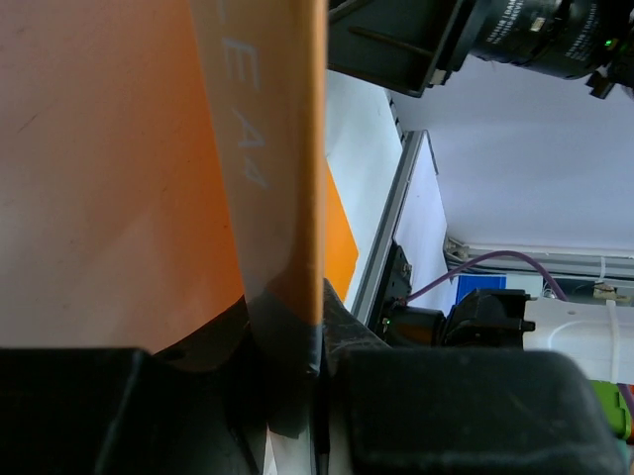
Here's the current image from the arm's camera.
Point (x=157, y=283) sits 18 centimeters from the camera.
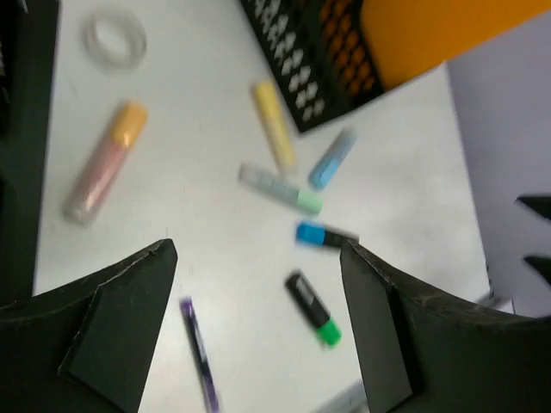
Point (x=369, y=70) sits 43 centimeters from the camera.
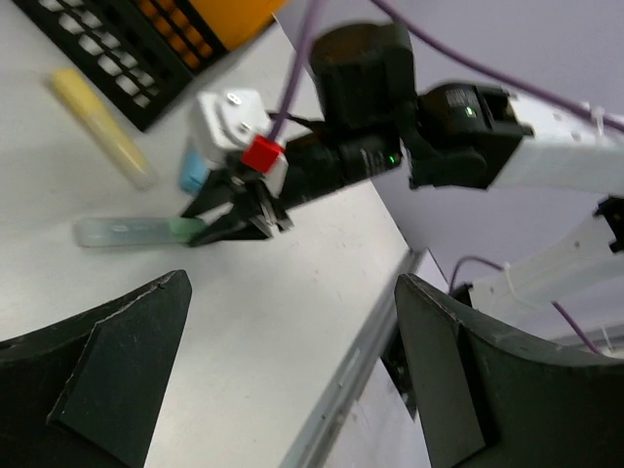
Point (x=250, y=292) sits 41 centimeters from the camera.
